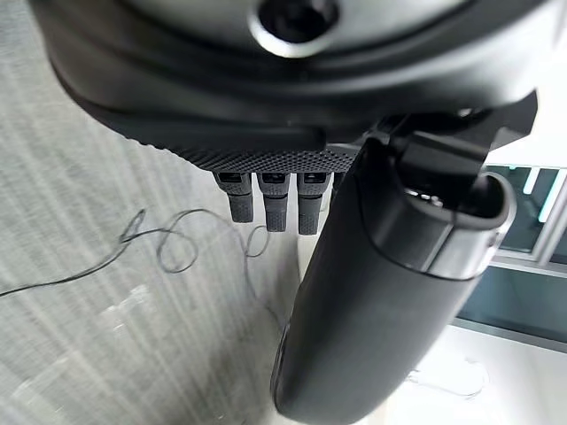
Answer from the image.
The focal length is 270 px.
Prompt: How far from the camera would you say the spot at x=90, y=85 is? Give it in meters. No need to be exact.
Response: 0.05 m

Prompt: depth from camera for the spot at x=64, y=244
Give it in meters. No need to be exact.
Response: 0.61 m

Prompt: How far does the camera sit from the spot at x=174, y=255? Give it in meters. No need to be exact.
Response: 0.91 m

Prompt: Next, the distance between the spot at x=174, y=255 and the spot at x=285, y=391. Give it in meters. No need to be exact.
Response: 0.92 m

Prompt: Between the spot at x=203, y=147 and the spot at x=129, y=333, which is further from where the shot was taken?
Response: The spot at x=129, y=333

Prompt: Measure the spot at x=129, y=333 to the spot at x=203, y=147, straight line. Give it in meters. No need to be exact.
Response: 0.93 m

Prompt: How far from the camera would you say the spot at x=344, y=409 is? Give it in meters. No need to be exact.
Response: 0.08 m

